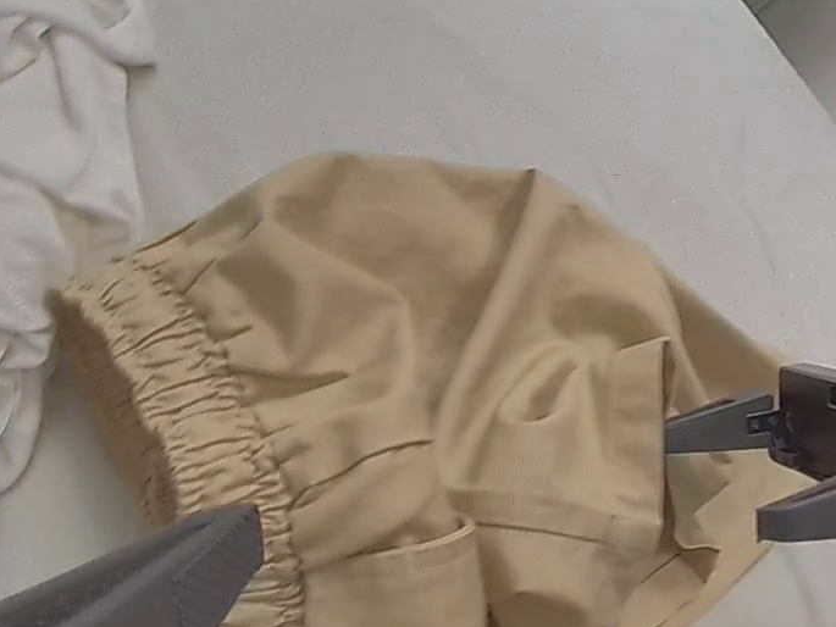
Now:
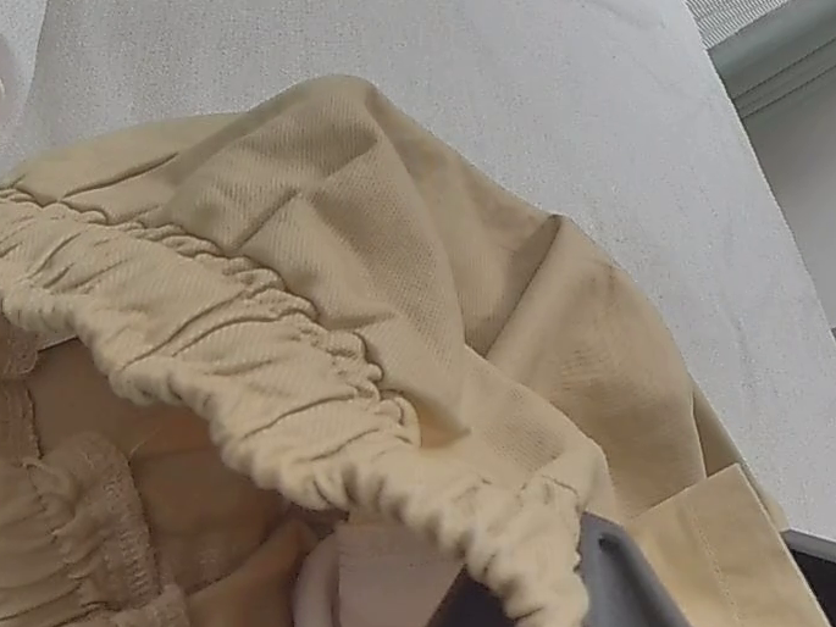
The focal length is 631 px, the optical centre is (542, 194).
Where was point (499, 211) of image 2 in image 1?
[477, 185]
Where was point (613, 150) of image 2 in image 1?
[602, 95]
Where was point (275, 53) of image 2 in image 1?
[292, 121]
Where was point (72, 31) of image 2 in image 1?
[151, 160]
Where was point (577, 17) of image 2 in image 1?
out of view
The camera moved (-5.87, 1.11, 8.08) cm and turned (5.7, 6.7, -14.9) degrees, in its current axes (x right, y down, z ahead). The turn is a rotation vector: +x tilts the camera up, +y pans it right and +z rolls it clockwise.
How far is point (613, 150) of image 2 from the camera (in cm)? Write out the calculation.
Same point in image 1: (602, 95)
Lens distortion: small
With the camera's turn undone = (602, 95) rotated by (-5.7, -6.7, 14.9) degrees = (544, 167)
Parallax in x = 544 - 613 = -69 px
Pixels from centre = 544 - 542 = 2 px
Depth = (focal length * move right - pixels from centre * move ahead) / parallax = (631 * (-5.87) - 2 * 8.08) / (-69) = (-3703.97 - 16.16) / (-69) = -3720.13 / (-69) = 53.9 cm
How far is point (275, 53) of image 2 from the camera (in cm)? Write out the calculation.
Same point in image 1: (292, 121)
Lens distortion: too large to triangulate
Depth ~ 25.1 cm
